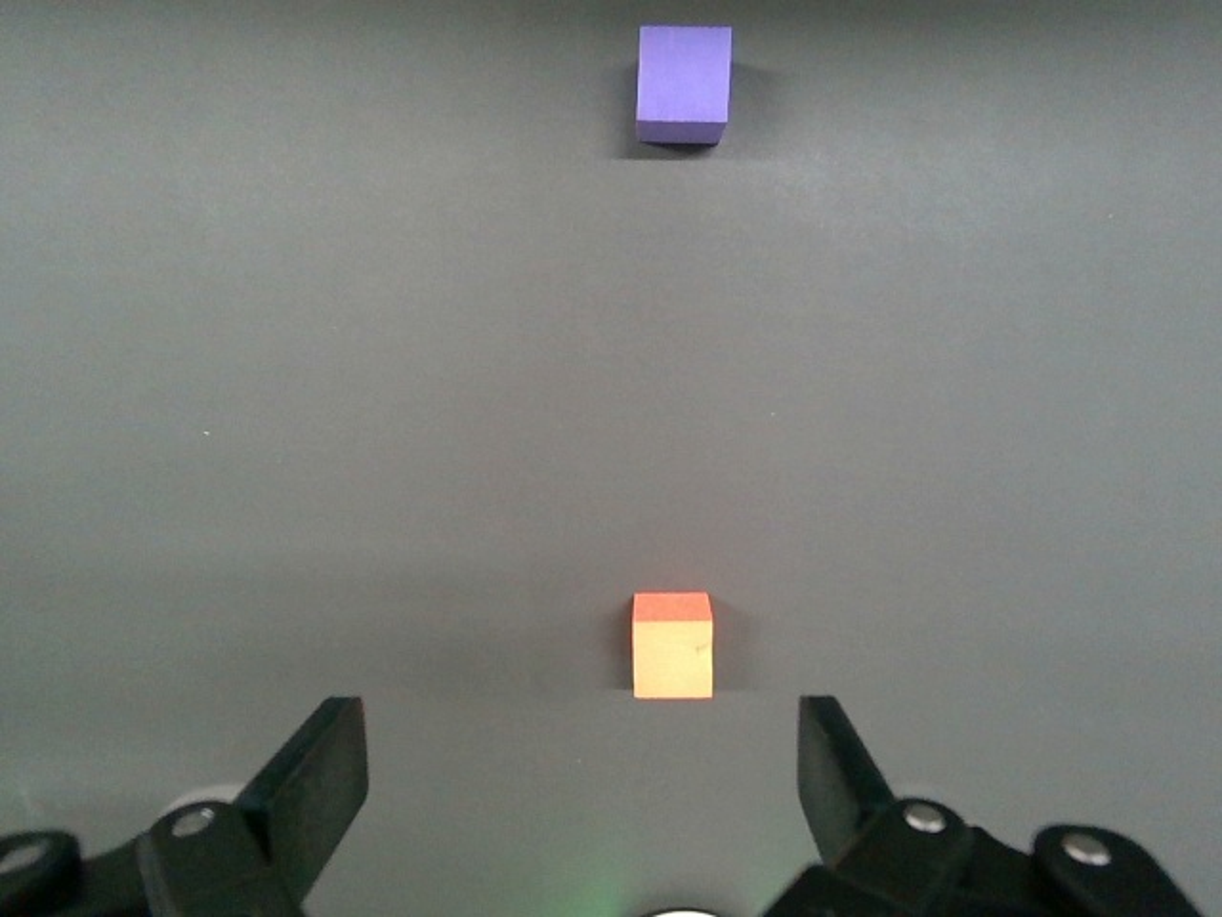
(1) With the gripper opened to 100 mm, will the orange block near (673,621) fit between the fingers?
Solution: Yep
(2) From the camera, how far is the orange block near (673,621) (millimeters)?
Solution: 563
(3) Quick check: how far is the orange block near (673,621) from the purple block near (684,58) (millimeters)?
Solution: 398
